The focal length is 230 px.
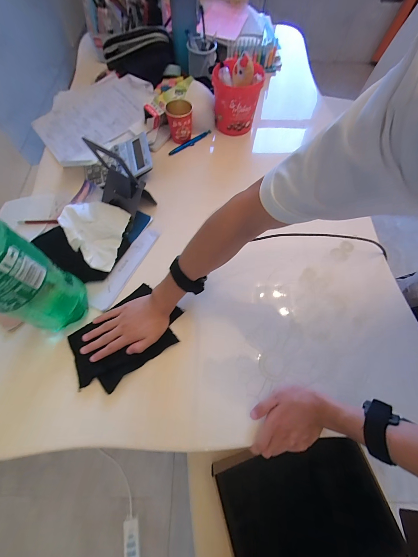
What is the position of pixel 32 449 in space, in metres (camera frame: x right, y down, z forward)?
(-0.284, 0.275, 0.369)

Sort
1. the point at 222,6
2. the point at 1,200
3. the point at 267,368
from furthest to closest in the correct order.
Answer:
the point at 1,200 → the point at 222,6 → the point at 267,368

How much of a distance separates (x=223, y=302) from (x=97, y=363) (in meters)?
0.26

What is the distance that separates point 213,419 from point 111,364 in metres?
0.20

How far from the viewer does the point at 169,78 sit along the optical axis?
73.9cm

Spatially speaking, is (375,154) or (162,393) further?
(162,393)

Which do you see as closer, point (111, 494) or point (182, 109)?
point (182, 109)

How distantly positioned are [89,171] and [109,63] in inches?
16.71

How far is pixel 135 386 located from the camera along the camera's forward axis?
1.279 feet

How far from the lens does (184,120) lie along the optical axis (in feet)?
1.95

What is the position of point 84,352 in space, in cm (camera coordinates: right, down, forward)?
(-22.2, 13.2, 41.1)

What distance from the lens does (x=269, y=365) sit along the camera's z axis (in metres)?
0.42

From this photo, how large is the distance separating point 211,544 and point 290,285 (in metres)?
0.66

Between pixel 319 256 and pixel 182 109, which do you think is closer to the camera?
pixel 319 256

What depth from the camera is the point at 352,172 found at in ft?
0.60

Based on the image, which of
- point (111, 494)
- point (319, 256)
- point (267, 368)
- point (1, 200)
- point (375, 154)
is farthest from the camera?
point (1, 200)

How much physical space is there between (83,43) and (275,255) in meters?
1.04

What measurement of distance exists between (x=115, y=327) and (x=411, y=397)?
52.0cm

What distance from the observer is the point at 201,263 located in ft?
1.17

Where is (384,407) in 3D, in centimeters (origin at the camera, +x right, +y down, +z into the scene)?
(22.6, 16.7, 29.6)

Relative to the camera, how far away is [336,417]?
1.089ft

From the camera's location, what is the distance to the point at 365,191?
185 millimetres

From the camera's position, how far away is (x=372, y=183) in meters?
0.18
